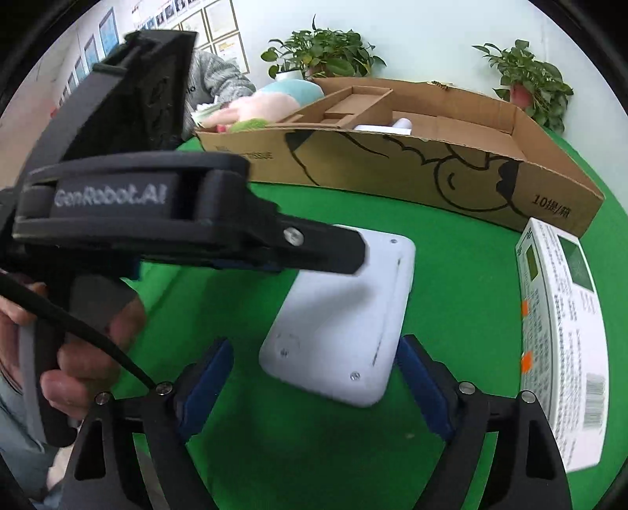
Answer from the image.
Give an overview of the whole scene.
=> A gripper with two dark jaws is positioned over a green surface, near a flat white object with rounded corners. A printed carton stands to the right, and an open cardboard box with some items in it sits behind. A hand is holding a black device at the left, and there are potted plants and framed pictures in the background.
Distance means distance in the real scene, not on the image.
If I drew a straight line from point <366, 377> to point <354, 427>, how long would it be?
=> 3.4 cm or so.
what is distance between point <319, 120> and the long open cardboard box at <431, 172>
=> I'd say 19.7 cm.
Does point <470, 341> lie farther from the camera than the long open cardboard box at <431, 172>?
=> No
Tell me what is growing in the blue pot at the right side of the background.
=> The pot on the right is reddish rather than blue, and it holds a leafy green plant.
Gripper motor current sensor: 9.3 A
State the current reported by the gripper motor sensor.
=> 9.3 A
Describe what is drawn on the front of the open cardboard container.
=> It has a black line drawing of a cartoon-like figure, with some solid dark patches.
